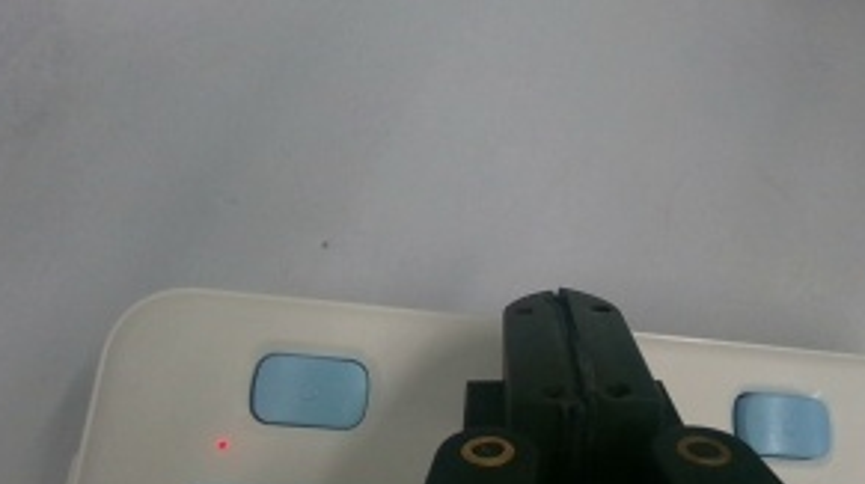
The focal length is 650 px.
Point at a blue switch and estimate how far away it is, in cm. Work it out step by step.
Location: (783, 429)
Endpoints: (783, 396), (783, 455)
Span in the image = 455 − 396 = 59 px
Real span ≈ 1.1 cm
Depth = focal length × real span ÷ span in the image = 650 × 1.1 ÷ 59 = 12.1 cm
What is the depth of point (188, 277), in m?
0.13
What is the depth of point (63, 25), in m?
0.14
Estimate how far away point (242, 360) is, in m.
0.10
